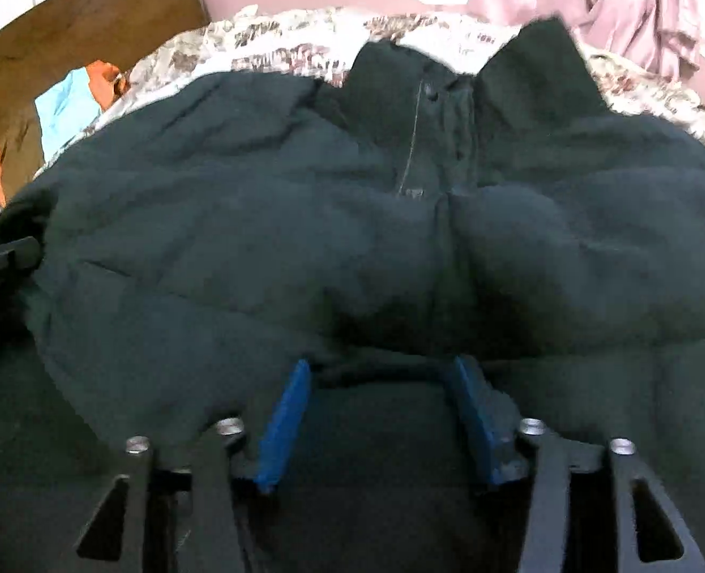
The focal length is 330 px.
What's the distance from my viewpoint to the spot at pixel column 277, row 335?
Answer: 11.3 cm
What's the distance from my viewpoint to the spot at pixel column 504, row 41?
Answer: 52.7 cm
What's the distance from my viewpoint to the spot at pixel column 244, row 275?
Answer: 12.1 cm
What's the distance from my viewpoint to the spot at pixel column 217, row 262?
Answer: 12.3 cm
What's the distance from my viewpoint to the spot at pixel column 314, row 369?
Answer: 11.2 cm
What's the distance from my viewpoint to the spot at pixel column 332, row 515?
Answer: 6.9 cm
